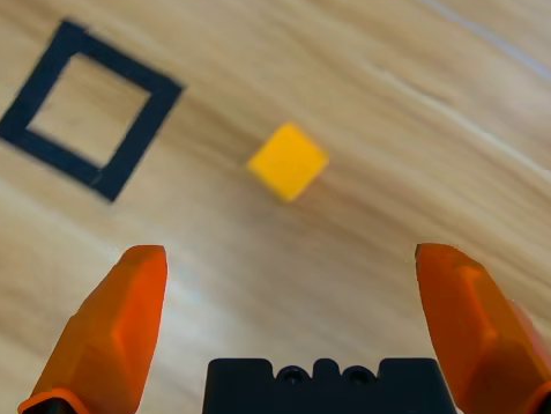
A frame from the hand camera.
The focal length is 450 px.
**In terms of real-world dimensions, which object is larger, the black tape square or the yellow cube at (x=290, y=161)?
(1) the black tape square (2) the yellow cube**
1

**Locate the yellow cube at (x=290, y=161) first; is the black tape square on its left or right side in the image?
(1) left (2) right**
1

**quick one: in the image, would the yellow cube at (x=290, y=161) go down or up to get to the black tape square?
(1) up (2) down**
1

